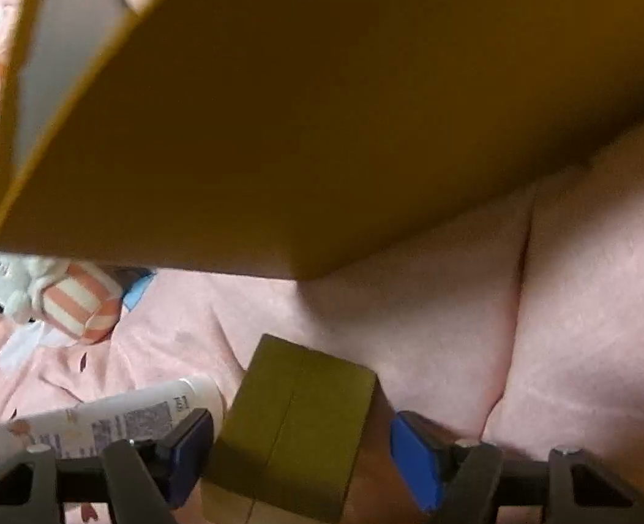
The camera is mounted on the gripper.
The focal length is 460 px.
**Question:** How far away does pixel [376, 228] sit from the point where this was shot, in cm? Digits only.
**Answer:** 13.4

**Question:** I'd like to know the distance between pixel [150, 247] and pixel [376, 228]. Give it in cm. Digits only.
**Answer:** 6.4

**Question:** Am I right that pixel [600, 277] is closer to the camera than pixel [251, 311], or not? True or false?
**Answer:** True.

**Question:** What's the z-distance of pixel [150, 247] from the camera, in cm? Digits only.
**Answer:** 10.4

